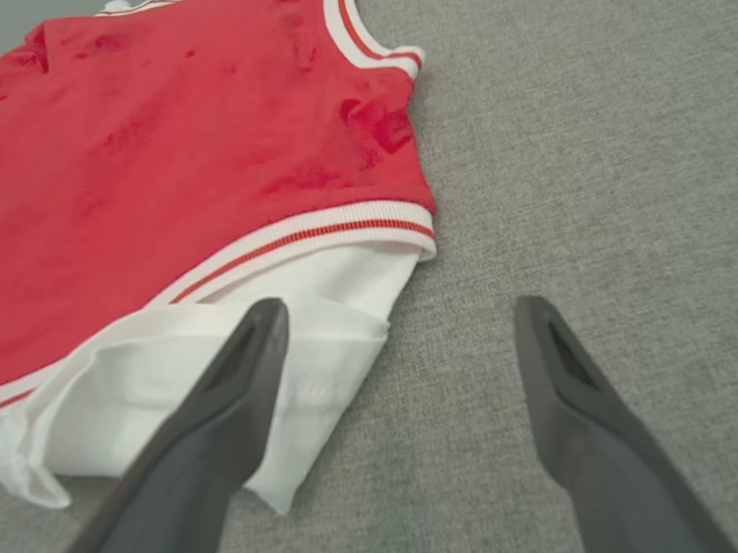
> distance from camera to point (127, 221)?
About 20.6 centimeters.
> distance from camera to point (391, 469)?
About 13.1 centimeters.
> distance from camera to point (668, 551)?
About 6.2 centimeters.
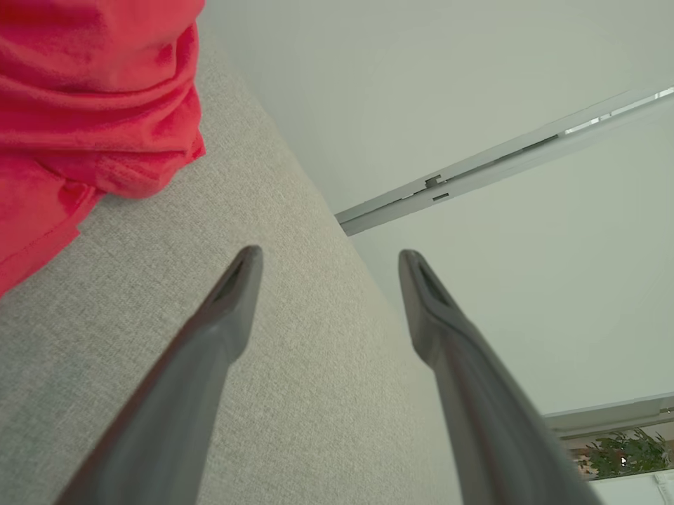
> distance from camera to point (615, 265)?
About 80.2 centimeters.
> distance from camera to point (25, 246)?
About 10.2 centimeters.
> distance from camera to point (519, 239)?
About 79.3 centimeters.
